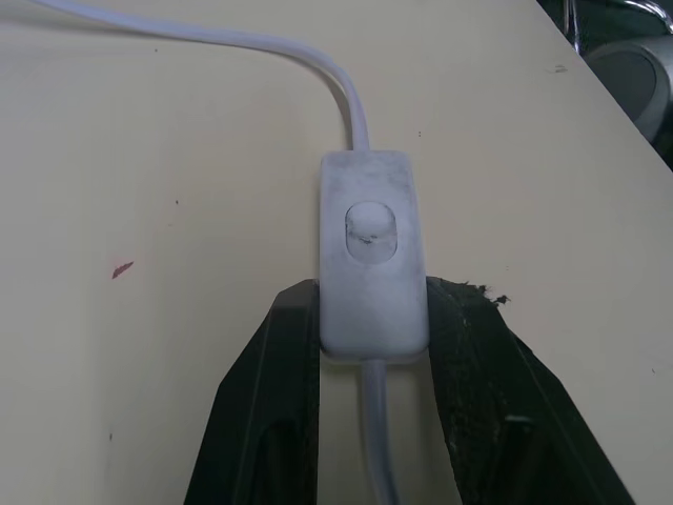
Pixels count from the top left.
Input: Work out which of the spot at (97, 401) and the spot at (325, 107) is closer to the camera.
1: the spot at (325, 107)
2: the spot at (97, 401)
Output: 2
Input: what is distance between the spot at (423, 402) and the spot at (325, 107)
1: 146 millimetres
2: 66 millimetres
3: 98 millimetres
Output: 3
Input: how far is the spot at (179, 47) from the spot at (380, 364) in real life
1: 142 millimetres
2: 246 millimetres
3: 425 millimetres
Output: 1
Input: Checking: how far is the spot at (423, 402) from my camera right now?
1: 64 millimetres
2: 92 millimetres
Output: 2
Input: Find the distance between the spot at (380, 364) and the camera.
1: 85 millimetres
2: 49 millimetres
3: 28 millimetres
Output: 1
